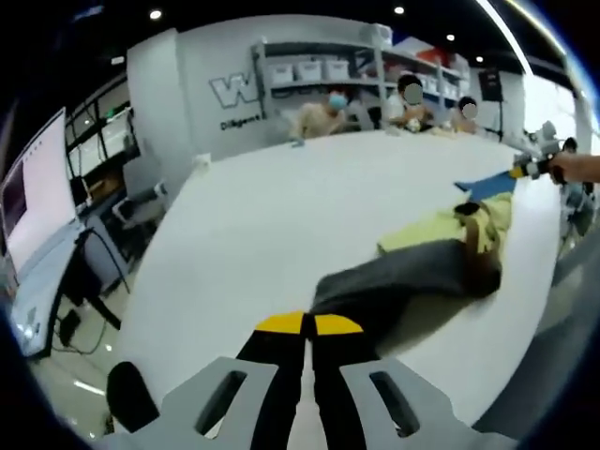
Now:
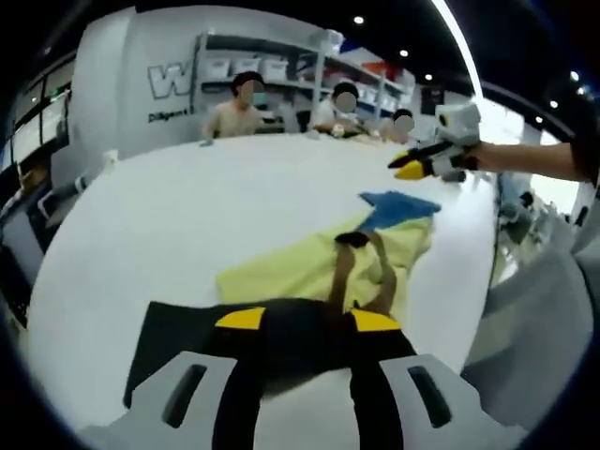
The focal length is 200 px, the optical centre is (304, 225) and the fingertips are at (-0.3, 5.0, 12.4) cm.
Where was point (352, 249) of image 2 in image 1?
[467, 216]
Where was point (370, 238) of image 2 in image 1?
[480, 206]
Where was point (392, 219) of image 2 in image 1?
[488, 193]
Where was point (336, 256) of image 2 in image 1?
[458, 220]
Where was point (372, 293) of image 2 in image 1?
[490, 245]
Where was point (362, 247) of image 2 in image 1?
[475, 213]
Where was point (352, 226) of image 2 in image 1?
[462, 201]
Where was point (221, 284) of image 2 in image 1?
[383, 244]
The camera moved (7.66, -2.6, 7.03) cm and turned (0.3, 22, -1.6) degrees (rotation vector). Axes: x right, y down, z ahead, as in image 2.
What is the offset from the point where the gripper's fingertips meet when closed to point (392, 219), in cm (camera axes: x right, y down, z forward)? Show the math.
Same point in image 1: (488, 193)
Lens distortion: too large to triangulate
Depth ≈ 32.7 cm
Right of the camera ≈ 15.3 cm
Down from the camera ≈ -0.9 cm
From the fingertips = (right, down, depth) - fingertips = (15.3, -0.9, 32.7) - (-0.3, 5.0, 12.4) = (15.6, -5.9, 20.3) cm
Would closing now pinch that exact spot? no
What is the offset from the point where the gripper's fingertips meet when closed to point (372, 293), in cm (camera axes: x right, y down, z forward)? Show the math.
Same point in image 1: (490, 245)
Lens distortion: too large to triangulate
Depth ≈ 18.8 cm
Right of the camera ≈ 7.0 cm
Down from the camera ≈ 7.0 cm
From the fingertips = (right, down, depth) - fingertips = (7.0, 7.0, 18.8) - (-0.3, 5.0, 12.4) = (7.3, 2.0, 6.4) cm
Would closing now pinch that exact spot? no
